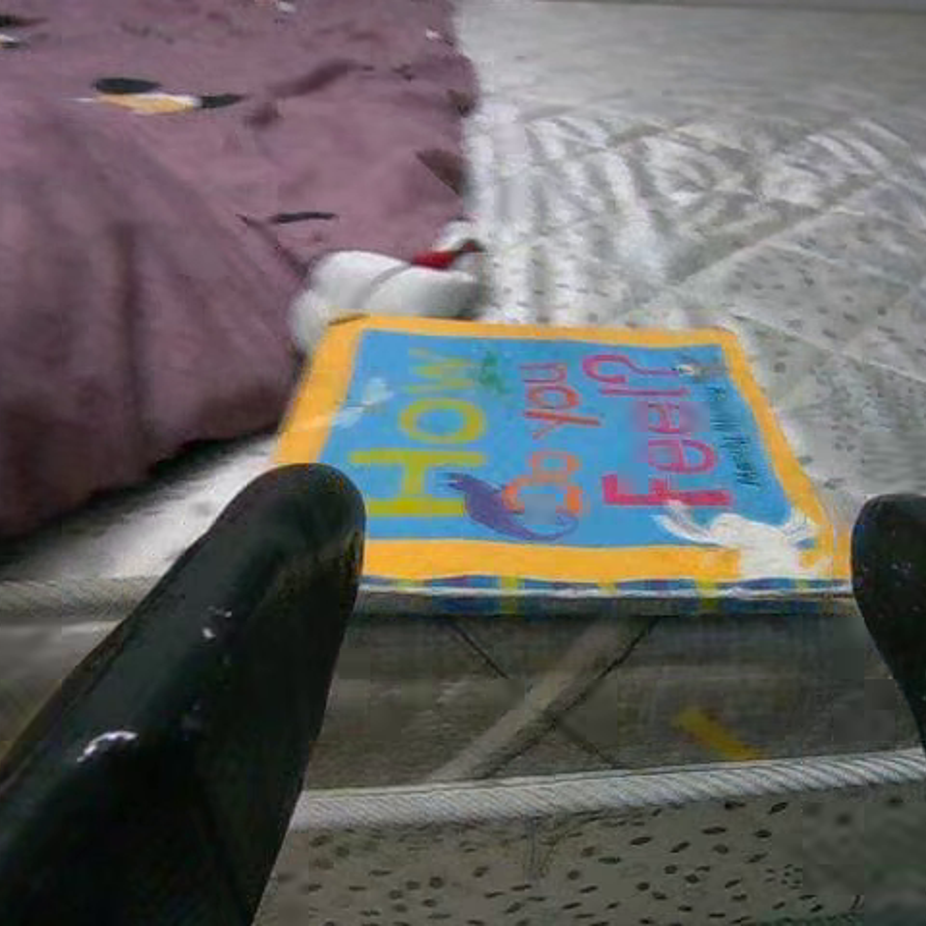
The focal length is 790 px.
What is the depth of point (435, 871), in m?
0.277
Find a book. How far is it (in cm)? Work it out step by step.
Position in the image: (519, 458)
Edge pixels: (277, 450), (801, 470)
Size in the image = √((801 − 277)² + (470 − 450)²) = 524 px
Physical size ≈ 18.4 cm
Distance = focal length × physical size / size in the image = 790 × 18.4 / 524 = 27.7 cm
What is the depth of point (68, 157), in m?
0.280
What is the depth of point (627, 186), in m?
0.552
